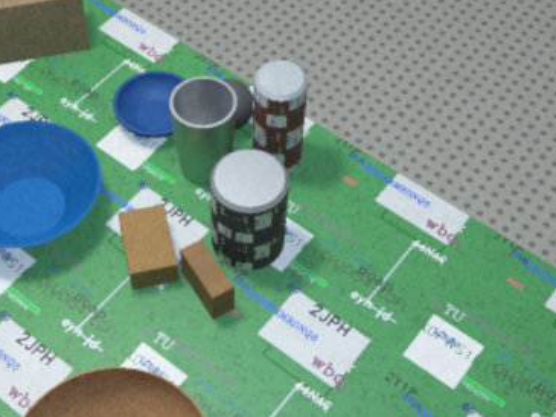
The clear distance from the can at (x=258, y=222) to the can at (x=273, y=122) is 4.4 cm.
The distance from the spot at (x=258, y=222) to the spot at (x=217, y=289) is 7.4 cm.
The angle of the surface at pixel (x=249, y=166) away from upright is 90°.
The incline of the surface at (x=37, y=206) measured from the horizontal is 0°.
